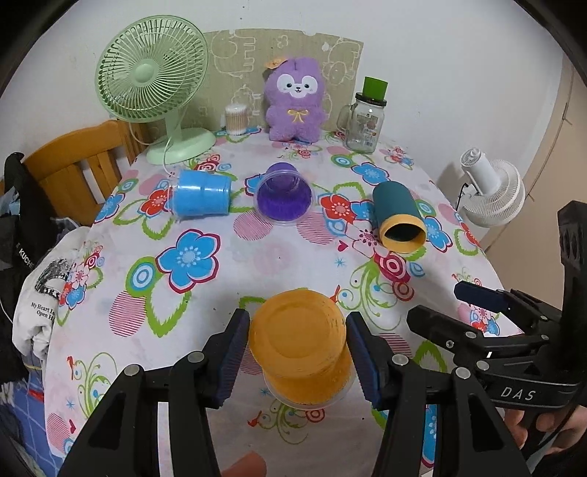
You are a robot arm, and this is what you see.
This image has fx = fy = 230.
**Estimate the distance from the camera to the cotton swab box near (236, 119).
(a) 45.7cm
(b) 92.6cm**
(a) 45.7cm

**Estimate the distance from the camera to the orange cup near (299, 344).
(a) 9.8cm
(b) 22.6cm
(c) 14.9cm
(d) 34.2cm**
(a) 9.8cm

**Estimate the distance from the camera to the flowered cloth near (256, 257).
(a) 13.1cm
(b) 26.4cm
(c) 107.5cm
(d) 53.3cm**
(b) 26.4cm

**Estimate the distance from the camera to the purple plush toy near (295, 98).
(a) 40.2cm
(b) 20.7cm**
(a) 40.2cm

**Estimate the distance from the camera to point (412, 238).
(a) 29.2cm
(b) 20.4cm**
(a) 29.2cm

**Estimate the distance from the camera to point (361, 130).
(a) 85.8cm
(b) 43.1cm**
(b) 43.1cm

**What is the distance between the camera and the purple cup near (284, 200)?
(a) 5.4cm
(b) 9.8cm
(c) 32.1cm
(d) 17.7cm**
(c) 32.1cm

